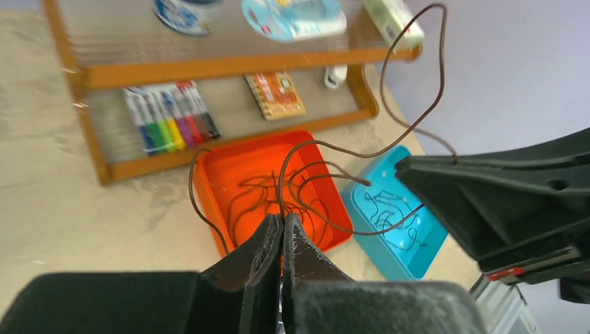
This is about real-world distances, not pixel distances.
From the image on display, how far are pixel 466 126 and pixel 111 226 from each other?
2.180 feet

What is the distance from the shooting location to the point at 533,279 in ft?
0.581

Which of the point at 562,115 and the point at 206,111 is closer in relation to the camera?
the point at 206,111

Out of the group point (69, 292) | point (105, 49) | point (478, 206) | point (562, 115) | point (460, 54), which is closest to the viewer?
point (69, 292)

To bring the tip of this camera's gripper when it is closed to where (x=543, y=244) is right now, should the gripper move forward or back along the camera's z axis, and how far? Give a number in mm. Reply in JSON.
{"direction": "forward", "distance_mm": 22}

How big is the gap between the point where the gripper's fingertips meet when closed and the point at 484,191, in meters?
0.122

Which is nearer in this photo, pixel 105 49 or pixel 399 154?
pixel 105 49

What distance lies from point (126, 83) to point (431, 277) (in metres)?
0.578

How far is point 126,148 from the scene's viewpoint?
390mm

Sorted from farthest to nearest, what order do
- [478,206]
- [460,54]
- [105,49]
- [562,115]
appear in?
[460,54] > [562,115] > [105,49] > [478,206]

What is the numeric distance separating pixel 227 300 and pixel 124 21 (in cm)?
33.4

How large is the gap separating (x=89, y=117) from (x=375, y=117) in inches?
19.12

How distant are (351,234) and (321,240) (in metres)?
0.056

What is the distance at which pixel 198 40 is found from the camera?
0.318 meters

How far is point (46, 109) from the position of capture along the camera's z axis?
1.201 feet

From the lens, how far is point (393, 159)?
0.599m

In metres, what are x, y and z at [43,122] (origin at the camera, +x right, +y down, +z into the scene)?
(-0.312, -0.057, 0.360)

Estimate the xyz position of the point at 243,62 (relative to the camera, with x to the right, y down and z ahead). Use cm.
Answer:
(-6.2, -11.8, 32.9)

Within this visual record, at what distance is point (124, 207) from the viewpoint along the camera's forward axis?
0.370m

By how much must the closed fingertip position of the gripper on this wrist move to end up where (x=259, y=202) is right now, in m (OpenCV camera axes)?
(-0.052, 0.025, 0.305)

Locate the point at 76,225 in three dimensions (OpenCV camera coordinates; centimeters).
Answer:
(-25.7, 6.4, 34.1)

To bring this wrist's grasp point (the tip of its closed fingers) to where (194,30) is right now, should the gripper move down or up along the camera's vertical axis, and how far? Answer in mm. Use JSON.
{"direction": "up", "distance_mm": 169}

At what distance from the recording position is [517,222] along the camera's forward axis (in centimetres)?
18.0

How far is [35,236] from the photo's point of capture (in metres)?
0.321

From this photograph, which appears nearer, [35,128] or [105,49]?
[105,49]

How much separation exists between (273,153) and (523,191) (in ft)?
1.208

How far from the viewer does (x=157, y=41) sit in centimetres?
29.4
